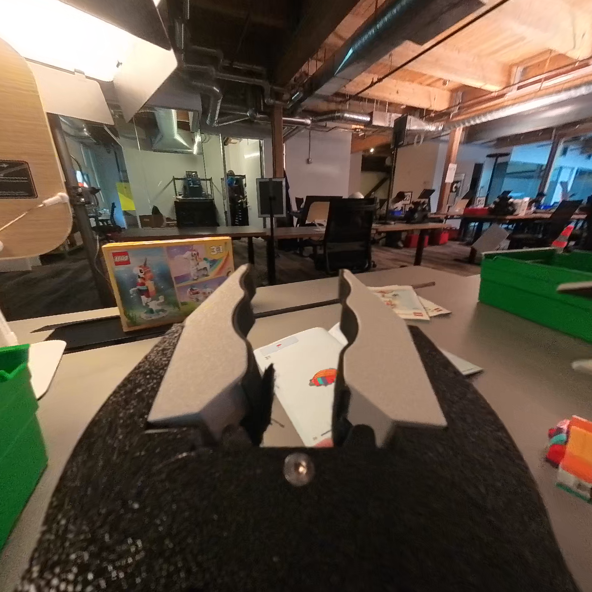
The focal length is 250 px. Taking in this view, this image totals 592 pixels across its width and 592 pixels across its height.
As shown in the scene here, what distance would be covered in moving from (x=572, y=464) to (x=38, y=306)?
3665mm

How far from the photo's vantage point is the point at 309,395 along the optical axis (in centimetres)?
27.0

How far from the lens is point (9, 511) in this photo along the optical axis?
0.158 m

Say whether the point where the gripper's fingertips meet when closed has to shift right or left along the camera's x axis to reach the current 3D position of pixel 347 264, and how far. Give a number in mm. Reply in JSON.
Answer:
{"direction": "right", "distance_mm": 486}

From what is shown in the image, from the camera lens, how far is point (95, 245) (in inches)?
21.97

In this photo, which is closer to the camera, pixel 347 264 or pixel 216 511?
pixel 216 511

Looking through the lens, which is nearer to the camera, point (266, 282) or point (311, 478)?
point (311, 478)

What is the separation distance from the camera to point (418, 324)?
0.435 m

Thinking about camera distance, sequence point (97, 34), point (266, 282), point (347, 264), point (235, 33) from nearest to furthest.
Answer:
point (97, 34), point (347, 264), point (266, 282), point (235, 33)

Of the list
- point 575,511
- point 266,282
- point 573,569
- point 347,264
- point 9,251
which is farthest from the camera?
point 266,282

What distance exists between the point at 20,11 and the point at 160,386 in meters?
0.484

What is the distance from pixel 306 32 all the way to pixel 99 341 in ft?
14.522

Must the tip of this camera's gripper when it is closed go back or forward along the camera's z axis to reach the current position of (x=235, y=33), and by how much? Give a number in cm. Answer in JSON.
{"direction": "forward", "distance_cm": 337.6}

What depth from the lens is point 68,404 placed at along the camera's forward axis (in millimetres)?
265

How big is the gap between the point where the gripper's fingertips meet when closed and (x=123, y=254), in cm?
35.1

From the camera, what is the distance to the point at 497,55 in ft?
15.009

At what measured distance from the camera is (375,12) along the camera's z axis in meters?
2.613

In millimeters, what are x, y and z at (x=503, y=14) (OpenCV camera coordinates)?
(2559, -3462, 3056)

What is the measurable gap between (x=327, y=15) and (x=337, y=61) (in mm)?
562

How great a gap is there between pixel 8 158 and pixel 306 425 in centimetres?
41.5

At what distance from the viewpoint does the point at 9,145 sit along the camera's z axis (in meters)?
0.264

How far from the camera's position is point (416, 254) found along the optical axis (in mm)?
3646

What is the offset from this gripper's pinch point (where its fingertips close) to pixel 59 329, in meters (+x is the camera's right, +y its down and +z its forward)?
(-0.405, 0.072, 0.273)

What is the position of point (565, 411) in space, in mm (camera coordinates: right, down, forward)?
(276, 118, 254)

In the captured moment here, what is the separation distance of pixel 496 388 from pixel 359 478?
329mm

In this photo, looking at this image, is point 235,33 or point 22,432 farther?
point 235,33

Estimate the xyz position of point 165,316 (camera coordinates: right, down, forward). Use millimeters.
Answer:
(-227, 36, 432)
